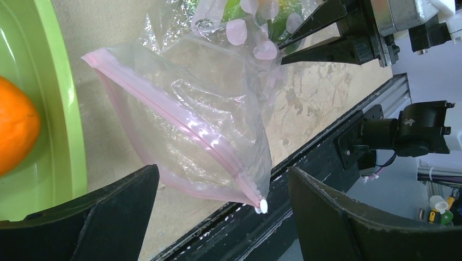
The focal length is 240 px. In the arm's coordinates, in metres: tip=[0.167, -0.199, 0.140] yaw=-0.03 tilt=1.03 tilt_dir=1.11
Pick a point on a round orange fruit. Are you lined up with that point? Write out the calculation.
Round orange fruit: pixel (19, 119)
Where the gripper would land if lowered vertically: (157, 159)
Offset right in the image ~ -0.108 m
Offset up in the image ~ 0.032 m
Image right, in the arm's axes = (cos(yaw), sin(yaw)) = (cos(-0.03), sin(-0.03)) = (1.000, -0.030)
Image up, in the arm's axes = (-sin(yaw), cos(yaw)) = (0.030, 1.000)
Move = offset right * image right + offset up * image up = -0.108 * (1.000, -0.030) + 0.032 * (0.030, 1.000) = (-0.107, 0.035) m
New position = tip + move = (0.167, -0.199) + (-0.107, 0.035) = (0.060, -0.164) m
Distance to move = sqrt((-0.107)**2 + 0.035**2) = 0.113 m
Lined up (within 0.02 m)? 0.113 >= 0.02, so no
